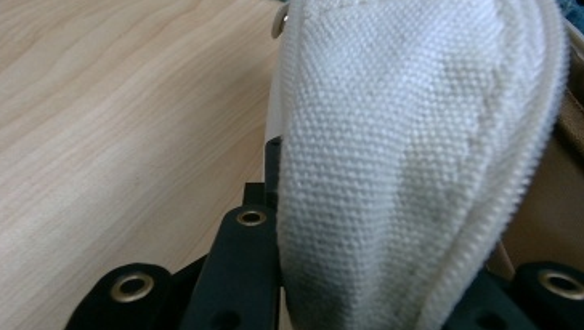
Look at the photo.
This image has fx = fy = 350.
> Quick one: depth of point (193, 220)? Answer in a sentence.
Point (193, 220) sits about 17.1cm away.
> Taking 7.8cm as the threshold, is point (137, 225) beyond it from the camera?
Yes
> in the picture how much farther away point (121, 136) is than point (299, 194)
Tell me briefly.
12.0cm, approximately.
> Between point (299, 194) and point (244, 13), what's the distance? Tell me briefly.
Roughly 27.9cm.
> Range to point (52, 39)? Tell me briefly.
Around 20.2cm.
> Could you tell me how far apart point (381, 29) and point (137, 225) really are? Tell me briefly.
Somewhere around 13.9cm.
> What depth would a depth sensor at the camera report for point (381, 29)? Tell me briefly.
About 6.4cm from the camera.
